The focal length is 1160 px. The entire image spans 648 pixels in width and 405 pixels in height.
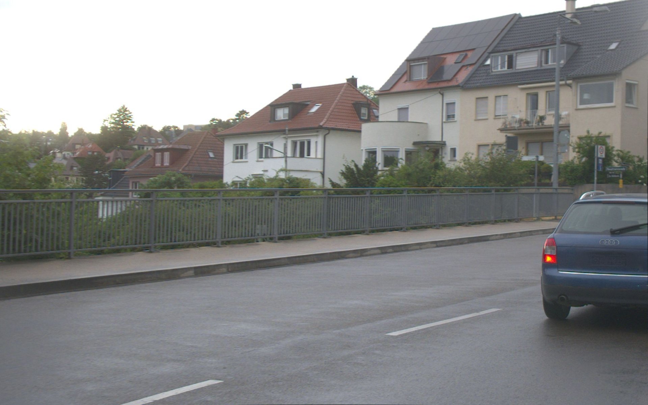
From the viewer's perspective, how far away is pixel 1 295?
50.0ft

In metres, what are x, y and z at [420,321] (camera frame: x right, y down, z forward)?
(1.07, 1.32, 12.52)

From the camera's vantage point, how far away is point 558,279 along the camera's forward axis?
11.9 m

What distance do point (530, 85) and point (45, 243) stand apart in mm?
52715

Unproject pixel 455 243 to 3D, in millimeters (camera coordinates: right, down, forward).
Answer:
(3296, 1097, 28537)

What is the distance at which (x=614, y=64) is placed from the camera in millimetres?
63452

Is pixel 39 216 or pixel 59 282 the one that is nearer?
pixel 59 282

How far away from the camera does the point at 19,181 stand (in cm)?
1980

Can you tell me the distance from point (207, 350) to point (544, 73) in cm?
6094

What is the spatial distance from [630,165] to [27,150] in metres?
42.8

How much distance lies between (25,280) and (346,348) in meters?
7.11

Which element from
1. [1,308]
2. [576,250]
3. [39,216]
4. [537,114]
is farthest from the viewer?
[537,114]

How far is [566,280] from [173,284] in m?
7.39

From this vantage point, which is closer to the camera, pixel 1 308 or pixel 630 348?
pixel 630 348

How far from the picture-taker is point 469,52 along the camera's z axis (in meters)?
77.1

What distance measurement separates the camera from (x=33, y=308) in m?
13.9

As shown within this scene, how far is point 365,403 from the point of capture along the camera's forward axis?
26.5 ft

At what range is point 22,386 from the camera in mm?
8422

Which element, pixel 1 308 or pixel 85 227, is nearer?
pixel 1 308

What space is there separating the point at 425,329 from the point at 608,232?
2.10 meters

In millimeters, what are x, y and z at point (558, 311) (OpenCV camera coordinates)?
(2524, 1193, 12346)

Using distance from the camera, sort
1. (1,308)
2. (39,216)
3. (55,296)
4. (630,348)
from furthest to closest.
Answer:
(39,216) > (55,296) > (1,308) > (630,348)

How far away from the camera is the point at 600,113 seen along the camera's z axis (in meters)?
63.2
